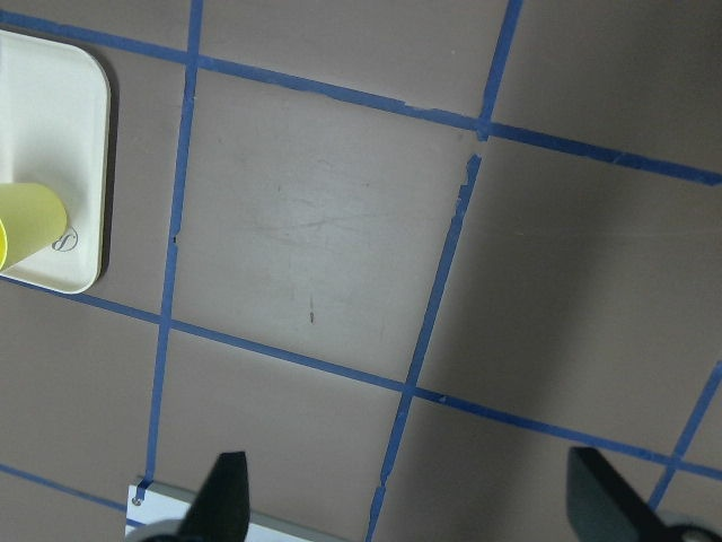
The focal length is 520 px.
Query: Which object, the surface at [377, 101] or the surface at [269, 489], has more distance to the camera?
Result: That's the surface at [269, 489].
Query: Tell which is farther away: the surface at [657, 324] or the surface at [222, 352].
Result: My answer is the surface at [222, 352].
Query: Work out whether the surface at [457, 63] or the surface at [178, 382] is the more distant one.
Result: The surface at [178, 382] is the more distant one.
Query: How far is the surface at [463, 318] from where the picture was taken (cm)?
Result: Estimated at 45.4 centimetres.
